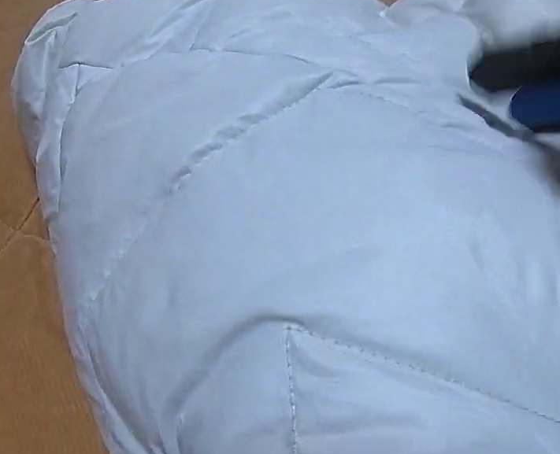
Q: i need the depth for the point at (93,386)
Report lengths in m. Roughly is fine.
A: 0.14 m
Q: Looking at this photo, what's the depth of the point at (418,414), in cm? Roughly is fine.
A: 9 cm
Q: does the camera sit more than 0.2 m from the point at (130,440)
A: no
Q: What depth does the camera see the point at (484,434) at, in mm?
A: 88 mm
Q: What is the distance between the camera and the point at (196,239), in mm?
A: 131 mm
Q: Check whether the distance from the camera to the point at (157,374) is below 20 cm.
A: yes
